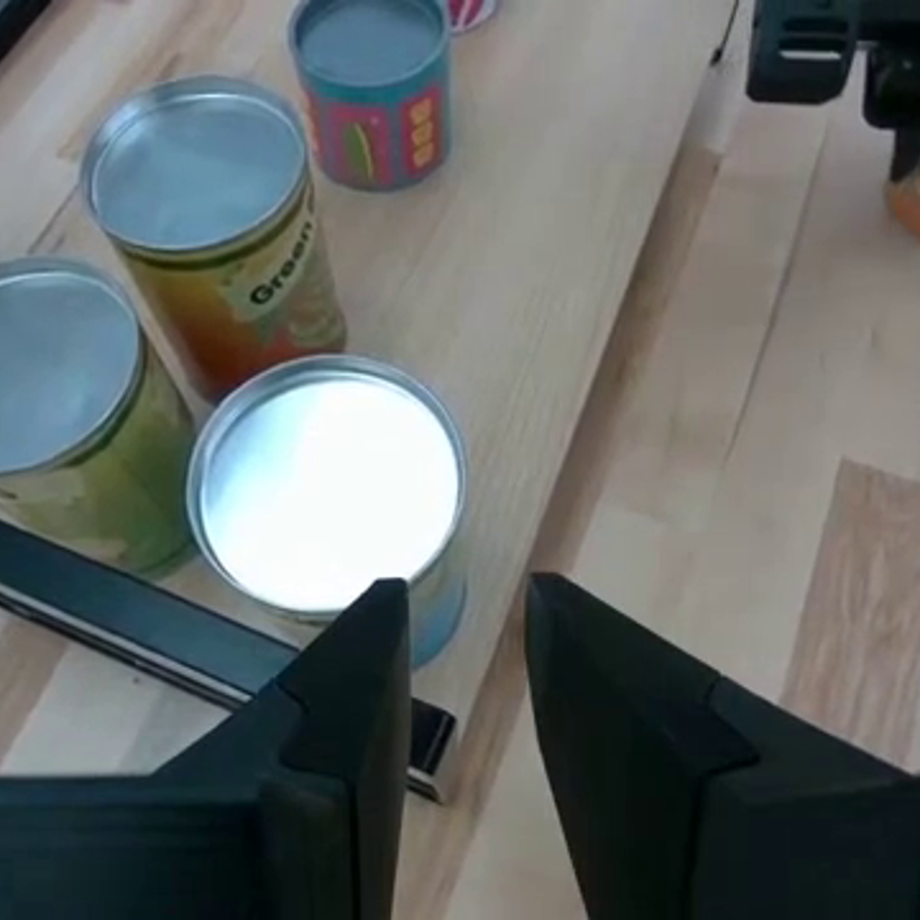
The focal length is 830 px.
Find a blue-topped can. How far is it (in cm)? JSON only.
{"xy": [366, 42], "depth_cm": 33.1}
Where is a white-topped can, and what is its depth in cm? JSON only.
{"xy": [325, 471], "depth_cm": 20.8}
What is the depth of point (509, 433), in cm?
31.4
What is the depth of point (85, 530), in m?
0.242
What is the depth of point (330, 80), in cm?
31.8
